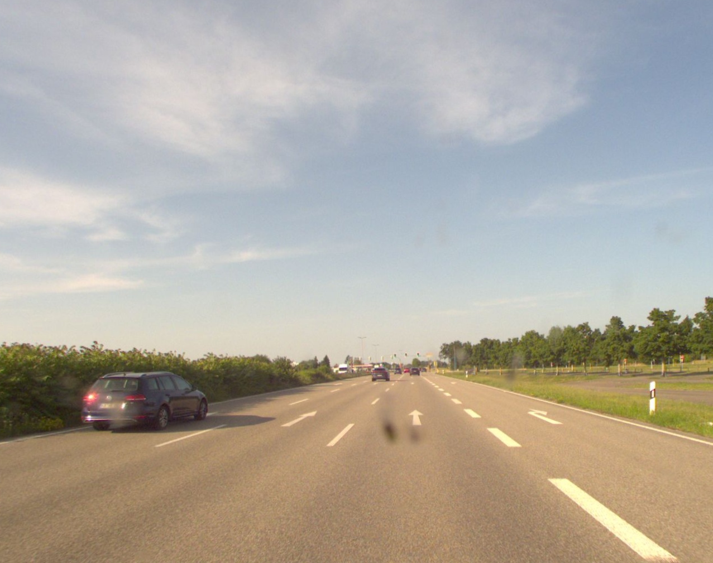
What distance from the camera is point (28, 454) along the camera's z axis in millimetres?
10230

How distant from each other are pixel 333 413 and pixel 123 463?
980 cm

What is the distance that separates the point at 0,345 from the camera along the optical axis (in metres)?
15.0

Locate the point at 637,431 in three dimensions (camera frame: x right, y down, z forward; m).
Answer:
(6.43, 3.33, 11.49)

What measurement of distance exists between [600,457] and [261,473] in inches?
213

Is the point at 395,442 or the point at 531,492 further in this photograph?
the point at 395,442

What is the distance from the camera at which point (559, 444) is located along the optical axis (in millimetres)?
9790

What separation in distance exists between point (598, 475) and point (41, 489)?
733 cm

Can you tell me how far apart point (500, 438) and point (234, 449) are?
5401mm

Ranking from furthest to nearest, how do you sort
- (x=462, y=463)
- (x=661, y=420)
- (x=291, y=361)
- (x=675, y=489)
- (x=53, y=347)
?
1. (x=291, y=361)
2. (x=53, y=347)
3. (x=661, y=420)
4. (x=462, y=463)
5. (x=675, y=489)

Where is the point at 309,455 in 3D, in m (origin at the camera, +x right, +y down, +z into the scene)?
(-0.82, 3.02, 9.32)

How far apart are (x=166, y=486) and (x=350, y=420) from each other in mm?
8877

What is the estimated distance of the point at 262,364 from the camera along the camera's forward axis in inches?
1554

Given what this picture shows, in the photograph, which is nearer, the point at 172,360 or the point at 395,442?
the point at 395,442

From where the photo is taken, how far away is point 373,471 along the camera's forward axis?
7695 mm

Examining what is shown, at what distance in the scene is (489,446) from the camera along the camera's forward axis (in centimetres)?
968

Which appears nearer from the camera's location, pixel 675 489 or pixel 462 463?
pixel 675 489

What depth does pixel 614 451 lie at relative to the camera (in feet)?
28.9

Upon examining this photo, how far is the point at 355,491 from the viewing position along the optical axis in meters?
6.55

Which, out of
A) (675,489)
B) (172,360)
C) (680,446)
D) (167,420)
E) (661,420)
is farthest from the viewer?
(172,360)

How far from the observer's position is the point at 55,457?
984cm

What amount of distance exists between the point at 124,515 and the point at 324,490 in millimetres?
2192

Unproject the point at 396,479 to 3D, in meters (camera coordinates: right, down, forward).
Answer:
(0.55, 2.65, 7.03)
